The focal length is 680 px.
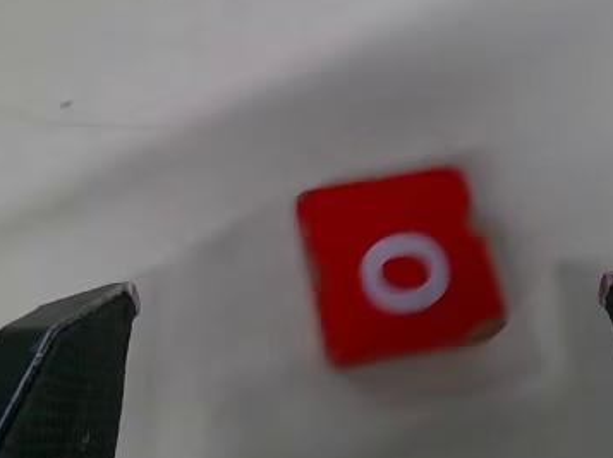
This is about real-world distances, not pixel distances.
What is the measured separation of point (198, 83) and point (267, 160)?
0.072 ft

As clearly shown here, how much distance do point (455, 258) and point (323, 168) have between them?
0.031 m

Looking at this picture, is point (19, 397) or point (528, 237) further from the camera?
point (528, 237)

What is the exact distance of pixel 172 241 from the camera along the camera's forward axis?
0.119 meters

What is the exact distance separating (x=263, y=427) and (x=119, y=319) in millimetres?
31

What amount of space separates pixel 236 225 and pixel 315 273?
0.063 feet

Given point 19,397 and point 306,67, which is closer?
point 19,397

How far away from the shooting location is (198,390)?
108mm

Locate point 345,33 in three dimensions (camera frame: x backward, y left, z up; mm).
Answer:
(-137, -8, 39)

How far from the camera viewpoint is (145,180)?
4.90 inches

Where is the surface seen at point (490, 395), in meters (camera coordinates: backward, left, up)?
(-0.106, -0.029, -0.027)

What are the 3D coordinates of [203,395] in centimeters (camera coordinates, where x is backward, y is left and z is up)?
(-10.8, 1.7, -2.7)

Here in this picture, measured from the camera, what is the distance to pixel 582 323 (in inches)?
4.39

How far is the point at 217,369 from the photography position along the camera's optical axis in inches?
4.32

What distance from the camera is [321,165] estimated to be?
12.5 centimetres

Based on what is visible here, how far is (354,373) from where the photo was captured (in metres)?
0.109

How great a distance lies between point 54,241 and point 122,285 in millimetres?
33

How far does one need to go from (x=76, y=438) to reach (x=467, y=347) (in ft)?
0.202

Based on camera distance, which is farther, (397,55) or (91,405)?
(397,55)

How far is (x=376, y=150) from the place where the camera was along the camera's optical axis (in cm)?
12.6

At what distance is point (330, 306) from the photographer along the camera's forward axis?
0.105m
